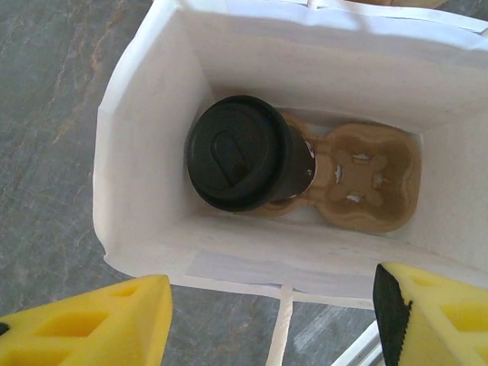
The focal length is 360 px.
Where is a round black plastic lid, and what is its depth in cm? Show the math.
Pixel: (240, 141)
Edges: (228, 210), (248, 96)
Apparent size = √((248 − 228)² + (210 − 96)²) = 116 px
Physical size ≈ 8.7 cm
Depth = focal length × physical size ÷ apparent size = 360 × 8.7 ÷ 116 = 27.0 cm
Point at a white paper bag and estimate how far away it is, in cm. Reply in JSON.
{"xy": [470, 84], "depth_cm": 20.9}
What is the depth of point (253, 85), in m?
0.280
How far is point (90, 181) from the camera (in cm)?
39.1
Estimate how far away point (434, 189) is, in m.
0.316
